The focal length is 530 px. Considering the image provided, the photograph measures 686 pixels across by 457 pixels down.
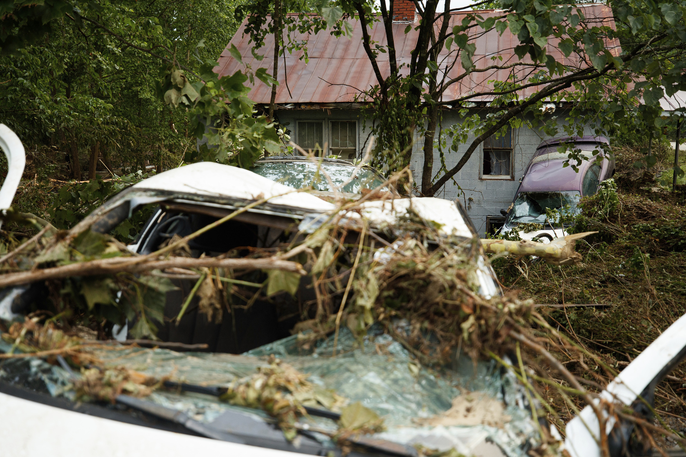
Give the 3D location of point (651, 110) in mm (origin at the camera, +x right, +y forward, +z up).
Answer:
(2841, 4915, 1084)

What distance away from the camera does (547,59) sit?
14.2ft

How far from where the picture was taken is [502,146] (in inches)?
482

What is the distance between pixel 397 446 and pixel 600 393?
0.78 m

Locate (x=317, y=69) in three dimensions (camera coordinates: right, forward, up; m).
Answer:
(-0.63, 12.86, 3.87)

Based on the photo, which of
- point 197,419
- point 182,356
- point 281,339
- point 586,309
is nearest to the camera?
point 197,419

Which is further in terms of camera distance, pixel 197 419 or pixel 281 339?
pixel 281 339

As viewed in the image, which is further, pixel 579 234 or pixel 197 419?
pixel 579 234

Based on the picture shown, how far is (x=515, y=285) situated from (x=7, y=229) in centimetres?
467

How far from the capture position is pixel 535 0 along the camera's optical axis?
389 centimetres

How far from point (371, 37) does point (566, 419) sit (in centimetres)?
1173

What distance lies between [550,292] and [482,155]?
744cm

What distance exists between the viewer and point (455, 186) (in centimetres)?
1251

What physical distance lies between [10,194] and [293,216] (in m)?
1.07

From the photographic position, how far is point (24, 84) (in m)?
8.75

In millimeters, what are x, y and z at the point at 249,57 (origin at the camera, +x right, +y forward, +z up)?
(-2346, 13267, 4293)

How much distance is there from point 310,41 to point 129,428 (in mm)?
13563

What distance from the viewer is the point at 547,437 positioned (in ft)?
5.09

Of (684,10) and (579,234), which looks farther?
(579,234)

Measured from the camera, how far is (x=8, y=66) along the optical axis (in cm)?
904

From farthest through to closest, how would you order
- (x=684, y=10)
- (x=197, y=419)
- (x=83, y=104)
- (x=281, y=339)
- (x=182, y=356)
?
(x=83, y=104) > (x=684, y=10) > (x=281, y=339) > (x=182, y=356) > (x=197, y=419)

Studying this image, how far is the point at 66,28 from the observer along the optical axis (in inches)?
424

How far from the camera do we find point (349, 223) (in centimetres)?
198
